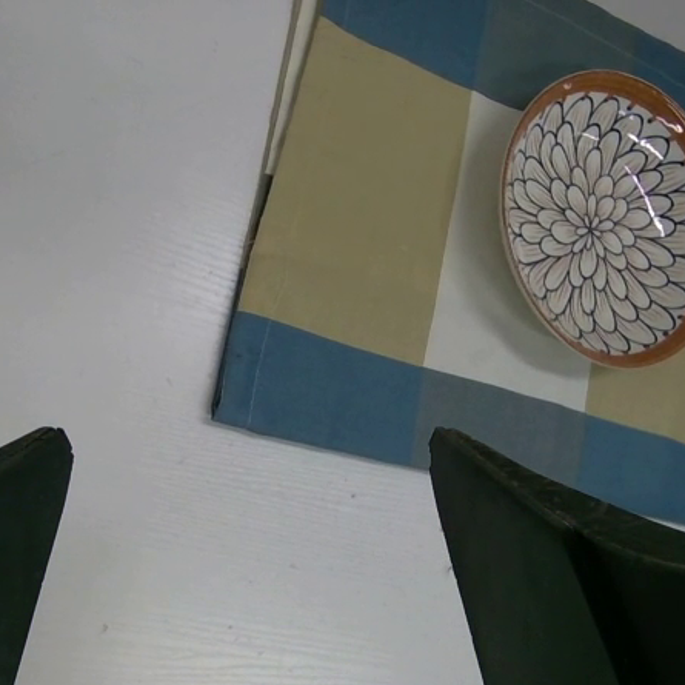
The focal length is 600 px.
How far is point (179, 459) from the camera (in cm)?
34.3
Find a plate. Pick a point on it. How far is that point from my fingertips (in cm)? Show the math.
Where the fingertips would meet: pixel (248, 440), depth: about 14.9 cm
Plate: pixel (611, 196), depth: about 44.2 cm
Forward = object depth - fingertip depth = 44.2 - 14.9 = 29.3 cm
Right of the fingertips: about 25.7 cm
Down from the fingertips: about -14.9 cm
Distance = sqrt(forward^2 + right^2 + down^2) = sqrt(29.3^2 + 25.7^2 + (-14.9)^2) = 41.7 cm
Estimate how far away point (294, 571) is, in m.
0.363
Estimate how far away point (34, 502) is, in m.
0.127
